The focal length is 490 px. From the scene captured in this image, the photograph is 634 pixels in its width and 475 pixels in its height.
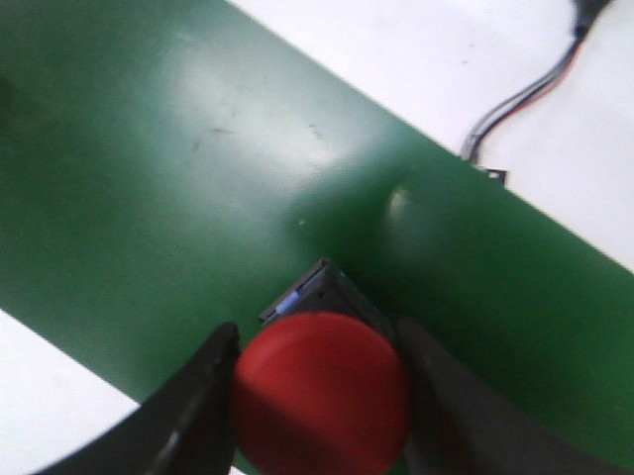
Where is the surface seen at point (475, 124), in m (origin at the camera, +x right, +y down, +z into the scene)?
(0.082, -0.052, 0.248)

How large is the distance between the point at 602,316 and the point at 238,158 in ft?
0.49

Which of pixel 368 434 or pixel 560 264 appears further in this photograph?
pixel 560 264

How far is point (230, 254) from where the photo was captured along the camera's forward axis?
0.622 ft

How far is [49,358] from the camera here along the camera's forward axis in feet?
0.90

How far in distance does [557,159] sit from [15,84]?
0.25m

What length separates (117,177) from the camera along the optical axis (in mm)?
192

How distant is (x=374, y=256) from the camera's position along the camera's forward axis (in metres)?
0.19

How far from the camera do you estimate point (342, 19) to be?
0.25m

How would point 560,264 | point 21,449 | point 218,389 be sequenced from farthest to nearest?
point 21,449 → point 560,264 → point 218,389

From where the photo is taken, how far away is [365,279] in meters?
0.19

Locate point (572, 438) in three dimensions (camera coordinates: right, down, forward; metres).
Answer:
(0.097, 0.080, 0.186)

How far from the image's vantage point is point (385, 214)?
185 mm

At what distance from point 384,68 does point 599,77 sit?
0.11 meters

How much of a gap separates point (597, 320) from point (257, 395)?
0.15 meters

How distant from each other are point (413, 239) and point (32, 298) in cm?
15.3

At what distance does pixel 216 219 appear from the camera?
18.9 centimetres

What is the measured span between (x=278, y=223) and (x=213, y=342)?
0.09 meters

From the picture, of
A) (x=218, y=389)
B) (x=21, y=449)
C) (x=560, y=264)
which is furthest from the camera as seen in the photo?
(x=21, y=449)

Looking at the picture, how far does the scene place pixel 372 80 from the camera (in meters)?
0.25

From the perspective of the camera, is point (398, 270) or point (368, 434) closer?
point (368, 434)

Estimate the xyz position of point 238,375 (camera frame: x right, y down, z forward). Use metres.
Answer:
(-0.015, 0.029, 0.095)

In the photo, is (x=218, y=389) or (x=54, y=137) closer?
(x=218, y=389)
